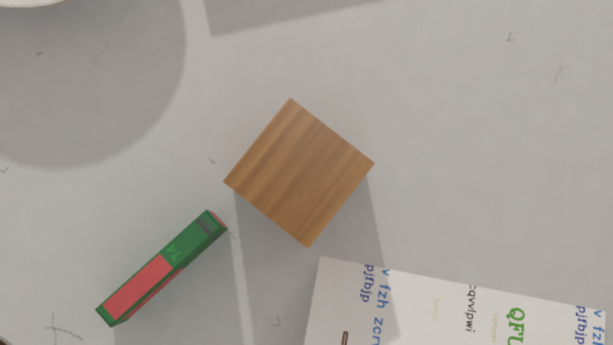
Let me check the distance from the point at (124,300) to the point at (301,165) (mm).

84

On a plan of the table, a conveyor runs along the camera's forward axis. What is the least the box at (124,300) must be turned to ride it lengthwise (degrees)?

47

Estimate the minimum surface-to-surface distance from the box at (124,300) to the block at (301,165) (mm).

12

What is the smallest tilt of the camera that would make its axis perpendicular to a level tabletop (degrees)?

6

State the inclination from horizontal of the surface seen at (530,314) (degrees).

18

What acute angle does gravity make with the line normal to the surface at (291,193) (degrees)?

0

